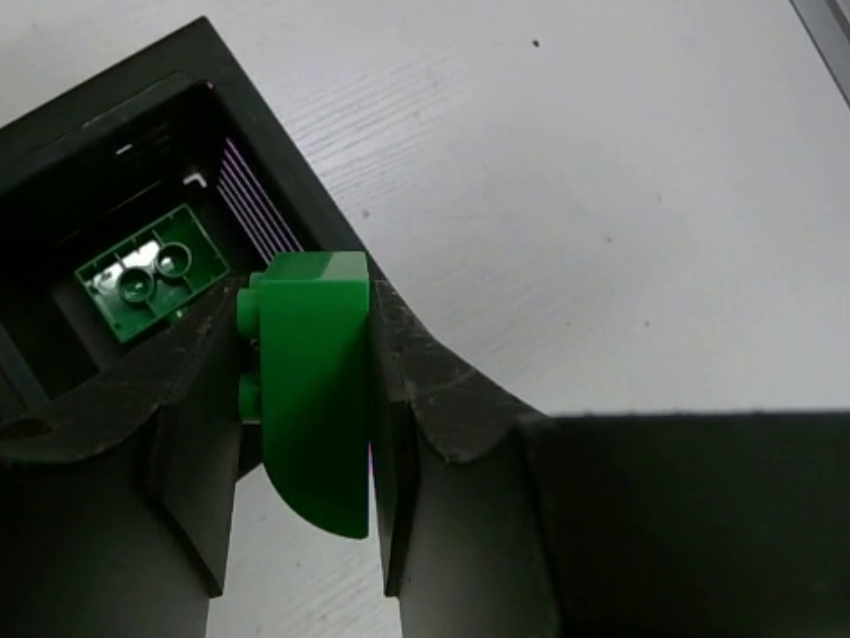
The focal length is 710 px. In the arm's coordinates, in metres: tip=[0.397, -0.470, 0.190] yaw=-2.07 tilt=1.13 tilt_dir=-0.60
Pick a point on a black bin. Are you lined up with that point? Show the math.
Black bin: at (118, 114)
Spot straight below the gripper: (303, 294)
Gap right in the image ≈ -0.043 m
Gap up in the image ≈ 0.049 m
Image right, in the arm's axes = (cos(yaw), sin(yaw)) = (cos(-2.07), sin(-2.07)) = (-0.479, -0.878)
Image up, in the arm's axes = (-sin(yaw), cos(yaw)) = (0.878, -0.479)
Move = gap right × image right + gap up × image up = -0.043 × (-0.479, -0.878) + 0.049 × (0.878, -0.479) = (0.064, 0.014) m
New position = tip + move = (0.397, -0.470) + (0.064, 0.014) = (0.461, -0.456) m
Distance to move = √(0.064² + 0.014²) = 0.066 m
Lined up (within 0.02 m)? 0.066 ≥ 0.02, so no
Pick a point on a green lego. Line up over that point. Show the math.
Green lego: at (315, 398)
Spot straight below the gripper: (303, 294)
Gap right in the image ≈ -0.001 m
Gap up in the image ≈ -0.021 m
Image right, in the arm's axes = (cos(yaw), sin(yaw)) = (cos(-2.07), sin(-2.07)) = (-0.479, -0.878)
Image up, in the arm's axes = (-sin(yaw), cos(yaw)) = (0.878, -0.479)
Move = gap right × image right + gap up × image up = -0.001 × (-0.479, -0.878) + (-0.021) × (0.878, -0.479) = (-0.018, 0.011) m
New position = tip + move = (0.397, -0.470) + (-0.018, 0.011) = (0.379, -0.459) m
Distance to move = √((-0.018)² + 0.011²) = 0.021 m
Lined up already (within 0.02 m)? 0.021 ≥ 0.02, so no
